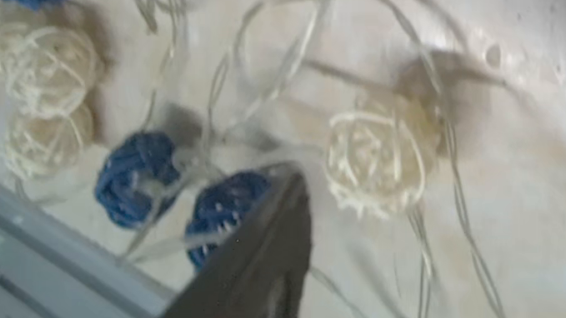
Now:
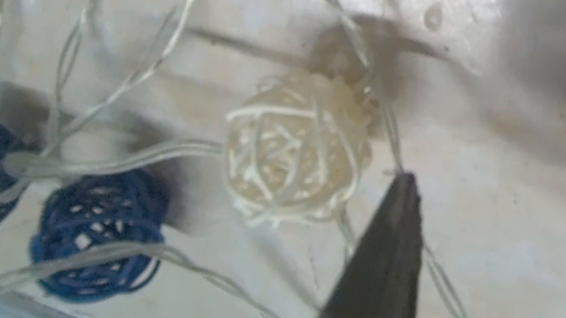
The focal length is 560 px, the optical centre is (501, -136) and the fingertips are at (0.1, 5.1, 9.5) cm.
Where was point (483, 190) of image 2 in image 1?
[535, 209]
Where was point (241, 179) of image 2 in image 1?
[336, 168]
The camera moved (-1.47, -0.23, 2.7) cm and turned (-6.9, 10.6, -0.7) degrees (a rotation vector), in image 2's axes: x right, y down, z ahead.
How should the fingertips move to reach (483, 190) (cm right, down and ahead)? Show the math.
Match in image 1: (535, 209)
Lens distortion: small
Without the rotation = (535, 209) rotated by (6.9, -10.6, 0.7) degrees = (428, 123)
Parallax in y = 123 - 190 = -67 px
Pixels from centre = 123 - (-136) = 259 px
Depth = (focal length × move down - pixels from centre × move ahead) / parallax = (560 × (-0.23) - 259 × 2.7) / (-67) = (-128.8 - 699.3) / (-67) = -828.1 / (-67) = 12.4 cm
Right of the camera ≈ -0.4 cm
Down from the camera ≈ 6.7 cm
Offset = (right, down, depth) - fingertips = (-0.4, 6.7, 12.4) - (0.1, 5.1, 9.5) = (-0.5, 1.6, 2.9) cm
Between the fingers? no
